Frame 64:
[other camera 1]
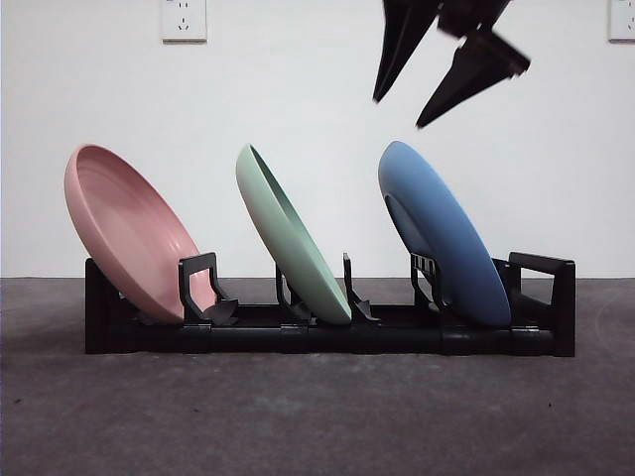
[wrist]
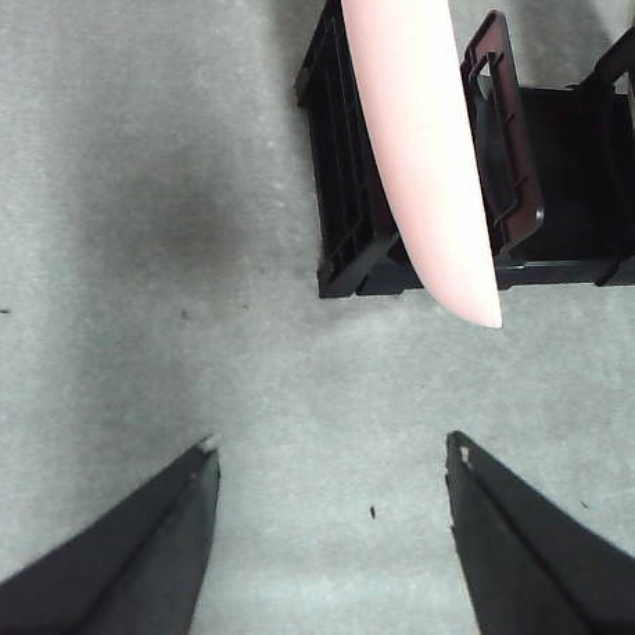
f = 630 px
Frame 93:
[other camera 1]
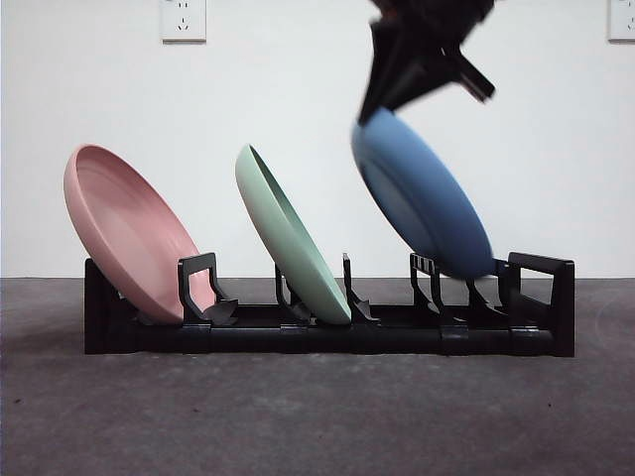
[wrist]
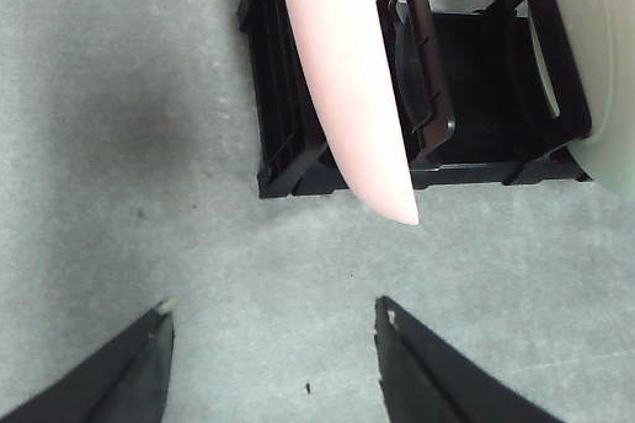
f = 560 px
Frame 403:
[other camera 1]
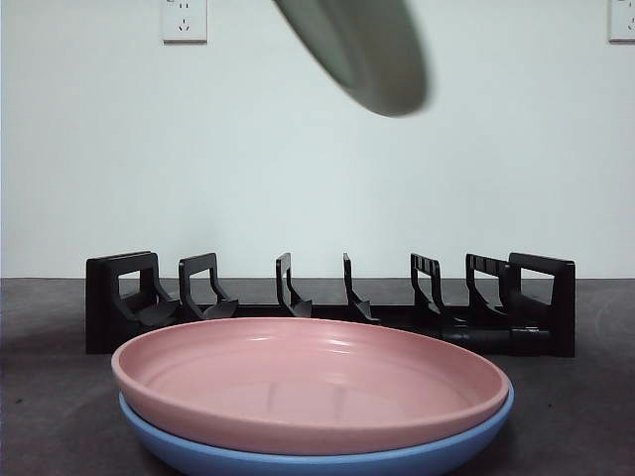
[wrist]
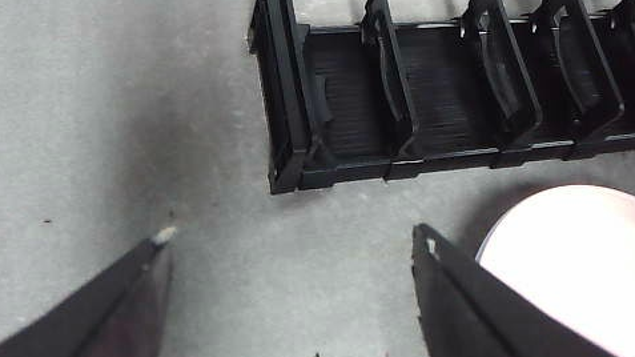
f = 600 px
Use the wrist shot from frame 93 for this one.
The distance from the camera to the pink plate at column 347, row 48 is 0.173 meters.
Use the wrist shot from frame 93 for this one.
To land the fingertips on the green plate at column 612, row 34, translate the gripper 0.148 meters right, 0.045 meters up and 0.151 meters forward.
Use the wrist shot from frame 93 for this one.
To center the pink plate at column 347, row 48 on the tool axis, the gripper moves 0.021 meters right and 0.049 meters up.
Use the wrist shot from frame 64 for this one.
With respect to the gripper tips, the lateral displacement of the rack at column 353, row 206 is 0.007 meters right.
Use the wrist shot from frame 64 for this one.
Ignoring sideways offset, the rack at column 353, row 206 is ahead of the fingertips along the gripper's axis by 0.163 meters.
